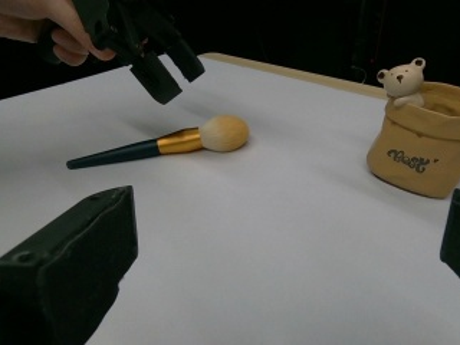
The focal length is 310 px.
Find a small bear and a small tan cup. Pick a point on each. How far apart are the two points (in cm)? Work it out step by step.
Small bear: at (401, 79), depth ≈ 23.3 cm
Small tan cup: at (421, 154), depth ≈ 24.5 cm
Offset across the image ≈ 5.9 cm
Depth offset = 24.5 − 23.3 = 1.2 cm
Straight-line distance = √(offset across the image² + depth offset²) = √(5.9² + 1.2²) = 6.0 cm
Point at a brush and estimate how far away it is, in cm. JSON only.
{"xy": [222, 134], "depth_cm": 32.3}
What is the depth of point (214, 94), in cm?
47.7
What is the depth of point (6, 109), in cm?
46.1
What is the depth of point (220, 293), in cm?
19.9
